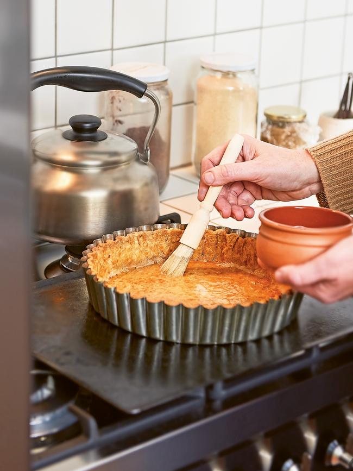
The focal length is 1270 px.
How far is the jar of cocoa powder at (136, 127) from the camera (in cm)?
200.3
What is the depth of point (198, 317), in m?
1.432
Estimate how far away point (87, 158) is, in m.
1.687
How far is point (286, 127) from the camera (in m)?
2.202
